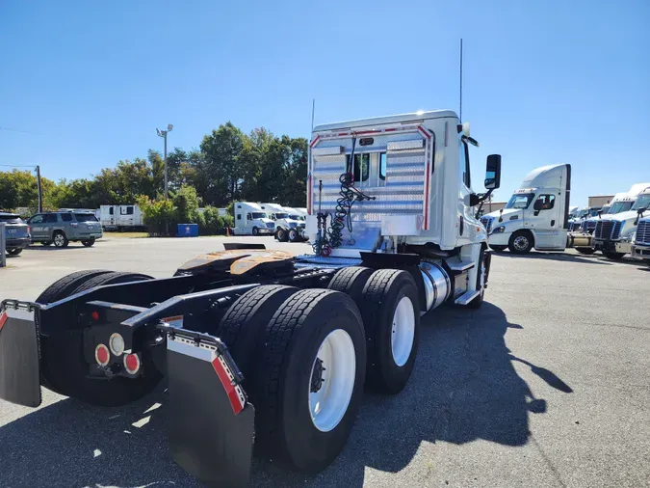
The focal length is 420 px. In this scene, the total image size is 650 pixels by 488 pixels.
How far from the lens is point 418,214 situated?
5.43 m

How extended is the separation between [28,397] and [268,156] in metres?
61.7

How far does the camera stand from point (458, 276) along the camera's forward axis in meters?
6.32

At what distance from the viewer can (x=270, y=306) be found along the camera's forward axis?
97.7 inches

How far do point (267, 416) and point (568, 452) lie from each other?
213 cm

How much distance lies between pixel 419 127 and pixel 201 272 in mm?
3304

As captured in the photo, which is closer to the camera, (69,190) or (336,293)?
(336,293)

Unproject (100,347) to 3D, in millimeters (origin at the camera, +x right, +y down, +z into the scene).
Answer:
(-1449, 668, 2680)

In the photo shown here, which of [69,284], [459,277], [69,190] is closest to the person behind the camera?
[69,284]

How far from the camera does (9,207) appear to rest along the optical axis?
60281 millimetres

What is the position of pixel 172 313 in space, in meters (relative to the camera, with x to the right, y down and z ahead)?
(-0.91, 0.42, 2.48)

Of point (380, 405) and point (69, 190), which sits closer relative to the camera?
point (380, 405)

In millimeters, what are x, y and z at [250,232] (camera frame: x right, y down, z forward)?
(-6889, -1029, 38562)

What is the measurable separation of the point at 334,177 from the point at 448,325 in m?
2.80

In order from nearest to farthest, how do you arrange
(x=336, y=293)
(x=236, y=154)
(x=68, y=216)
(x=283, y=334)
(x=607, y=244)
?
1. (x=283, y=334)
2. (x=336, y=293)
3. (x=607, y=244)
4. (x=68, y=216)
5. (x=236, y=154)

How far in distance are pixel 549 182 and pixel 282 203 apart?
4573cm

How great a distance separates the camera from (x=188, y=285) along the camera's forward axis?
4.05 m

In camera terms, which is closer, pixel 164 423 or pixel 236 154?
pixel 164 423

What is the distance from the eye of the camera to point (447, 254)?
21.0 ft

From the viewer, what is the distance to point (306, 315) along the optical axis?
237cm

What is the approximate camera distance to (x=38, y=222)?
69.3 feet

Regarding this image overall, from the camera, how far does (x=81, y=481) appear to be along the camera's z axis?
238 cm

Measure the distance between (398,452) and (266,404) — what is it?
3.80ft
